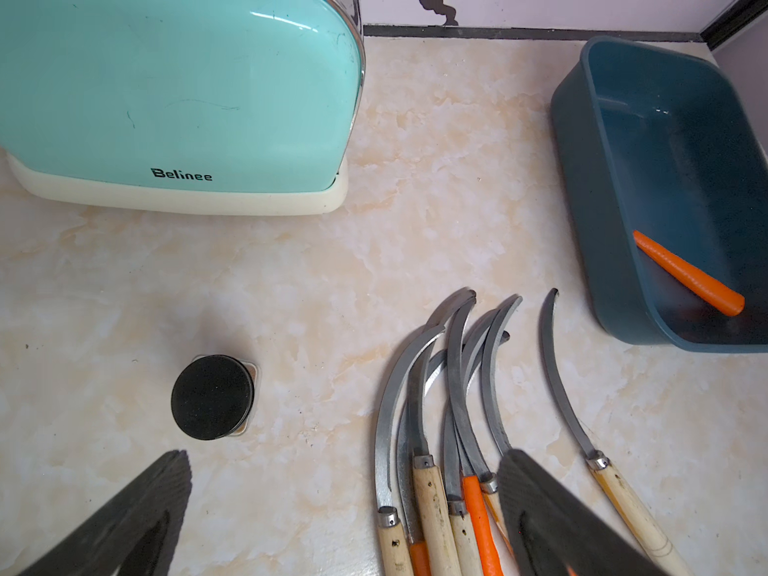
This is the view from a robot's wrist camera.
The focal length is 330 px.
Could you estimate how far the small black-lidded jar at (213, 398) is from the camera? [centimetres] It's roughly 17.9cm from the lens.
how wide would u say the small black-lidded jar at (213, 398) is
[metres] 0.043m, roughly.
